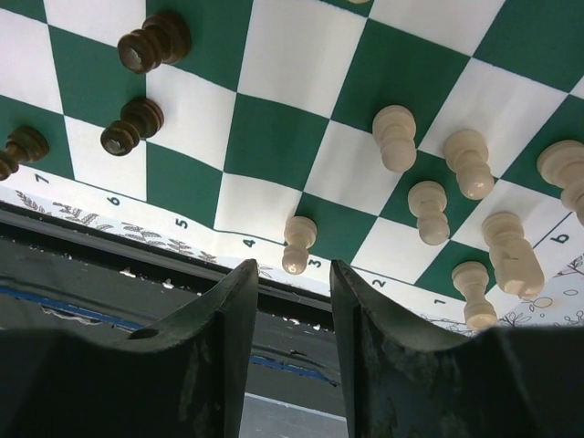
Q1. lateral offset of the board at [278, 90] from the end effector's fingertips.
A1. Left 0.4cm

Q2. What's the lateral misalignment of the dark brown pawn at [162, 38] relative to the jaws?
A2. Left 4.1cm

Q3. Depth of the board from the viewer?
A3. 13.4cm

Q4. how much further does the gripper need to advance to be level with the dark brown pawn at [162, 38]
A4. 3.9cm

